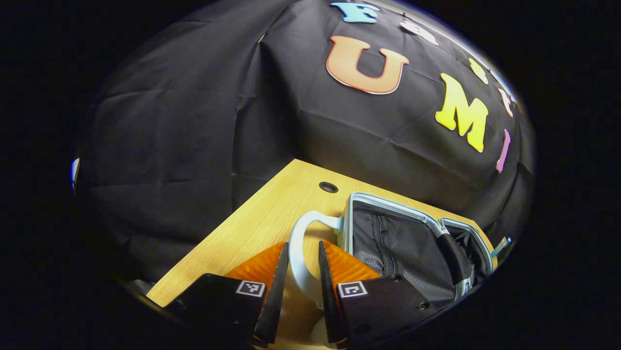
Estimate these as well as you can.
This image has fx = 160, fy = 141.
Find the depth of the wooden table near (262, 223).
22.2cm
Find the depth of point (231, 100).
39.1cm
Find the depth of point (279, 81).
39.7cm
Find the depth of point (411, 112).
37.9cm
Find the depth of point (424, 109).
36.2cm
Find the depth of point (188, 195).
42.8cm
